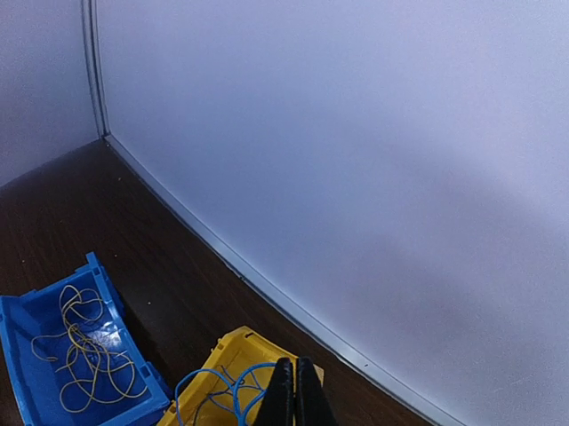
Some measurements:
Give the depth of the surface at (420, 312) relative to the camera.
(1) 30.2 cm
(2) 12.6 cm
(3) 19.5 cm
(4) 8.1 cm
(1) 30.2 cm

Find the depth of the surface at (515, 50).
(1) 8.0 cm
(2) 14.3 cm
(2) 14.3 cm

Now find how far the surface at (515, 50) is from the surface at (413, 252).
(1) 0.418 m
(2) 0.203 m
(2) 0.203 m

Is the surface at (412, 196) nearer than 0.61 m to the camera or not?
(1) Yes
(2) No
(1) Yes

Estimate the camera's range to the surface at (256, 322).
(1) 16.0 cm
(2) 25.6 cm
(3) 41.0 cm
(3) 41.0 cm

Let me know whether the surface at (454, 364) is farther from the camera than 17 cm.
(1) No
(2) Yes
(2) Yes

